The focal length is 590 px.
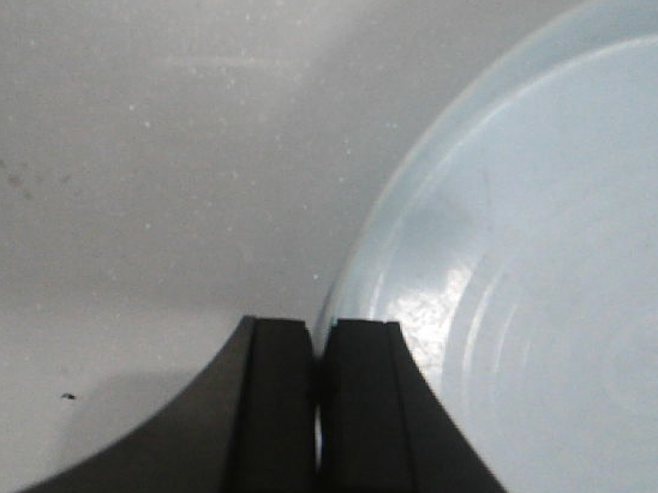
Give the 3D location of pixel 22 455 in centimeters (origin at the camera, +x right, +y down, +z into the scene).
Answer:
(-7.4, 5.1, 14.4)

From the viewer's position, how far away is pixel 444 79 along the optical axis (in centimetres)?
13.5

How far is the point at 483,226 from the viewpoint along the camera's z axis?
138 mm

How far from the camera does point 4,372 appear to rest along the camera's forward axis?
139 millimetres

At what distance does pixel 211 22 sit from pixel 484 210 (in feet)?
0.244

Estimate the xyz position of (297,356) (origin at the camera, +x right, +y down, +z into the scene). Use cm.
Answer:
(-0.5, 1.9, 10.2)

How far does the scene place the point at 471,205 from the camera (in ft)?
0.450

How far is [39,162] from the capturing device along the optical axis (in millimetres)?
129

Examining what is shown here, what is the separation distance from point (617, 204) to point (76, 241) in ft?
0.413

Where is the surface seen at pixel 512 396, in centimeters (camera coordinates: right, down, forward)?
(4.5, 3.6, 14.6)

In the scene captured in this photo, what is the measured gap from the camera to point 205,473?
6.9 cm

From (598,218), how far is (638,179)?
0.013 m

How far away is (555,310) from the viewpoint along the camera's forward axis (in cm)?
14.3

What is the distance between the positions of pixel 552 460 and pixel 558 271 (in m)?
0.048

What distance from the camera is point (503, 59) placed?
0.134 m

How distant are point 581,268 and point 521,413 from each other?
0.038 metres

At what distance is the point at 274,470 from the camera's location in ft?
0.244

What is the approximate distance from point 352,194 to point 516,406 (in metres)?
0.066
